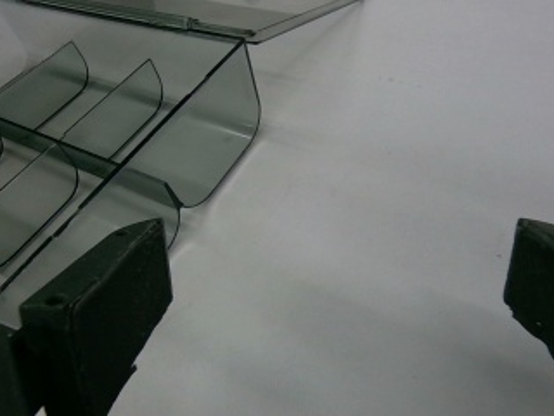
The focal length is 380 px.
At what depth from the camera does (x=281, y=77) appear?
200 millimetres

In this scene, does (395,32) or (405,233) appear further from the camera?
(395,32)

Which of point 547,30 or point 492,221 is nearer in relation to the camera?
point 492,221

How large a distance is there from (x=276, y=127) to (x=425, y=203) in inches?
3.06

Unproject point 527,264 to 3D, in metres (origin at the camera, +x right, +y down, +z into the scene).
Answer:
(0.052, 0.012, 0.074)

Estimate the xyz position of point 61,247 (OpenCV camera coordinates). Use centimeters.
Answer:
(-6.0, 1.1, 10.9)

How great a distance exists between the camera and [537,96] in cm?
15.8

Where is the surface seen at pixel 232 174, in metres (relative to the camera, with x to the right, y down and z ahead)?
(-0.019, -0.015, 0.166)

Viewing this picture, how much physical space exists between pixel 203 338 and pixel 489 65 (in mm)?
177

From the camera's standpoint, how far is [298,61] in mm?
205

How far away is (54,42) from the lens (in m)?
0.222

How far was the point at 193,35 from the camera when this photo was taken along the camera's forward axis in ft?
0.512

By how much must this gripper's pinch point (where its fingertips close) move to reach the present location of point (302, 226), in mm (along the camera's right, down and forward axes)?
(-7, 0, 32)

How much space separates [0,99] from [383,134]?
0.226m

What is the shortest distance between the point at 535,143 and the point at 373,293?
0.093 meters

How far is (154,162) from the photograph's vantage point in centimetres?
13.0

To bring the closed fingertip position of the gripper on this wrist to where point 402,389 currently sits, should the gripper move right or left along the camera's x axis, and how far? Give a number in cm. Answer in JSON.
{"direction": "right", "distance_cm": 1.9}

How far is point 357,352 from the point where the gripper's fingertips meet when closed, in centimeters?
3.8

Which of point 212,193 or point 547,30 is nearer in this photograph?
point 212,193

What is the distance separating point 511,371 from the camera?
101 mm

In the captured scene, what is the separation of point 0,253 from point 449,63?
0.724ft

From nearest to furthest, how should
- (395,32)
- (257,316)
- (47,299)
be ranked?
(47,299)
(257,316)
(395,32)

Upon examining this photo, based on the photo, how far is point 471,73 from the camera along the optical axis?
174 millimetres

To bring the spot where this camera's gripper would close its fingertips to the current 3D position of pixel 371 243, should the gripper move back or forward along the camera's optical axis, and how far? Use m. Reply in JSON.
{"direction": "forward", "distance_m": 0.021}

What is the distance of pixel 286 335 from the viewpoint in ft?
0.394

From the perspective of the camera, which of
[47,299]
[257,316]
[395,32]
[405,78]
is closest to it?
[47,299]

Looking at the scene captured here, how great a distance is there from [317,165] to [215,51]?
63 millimetres
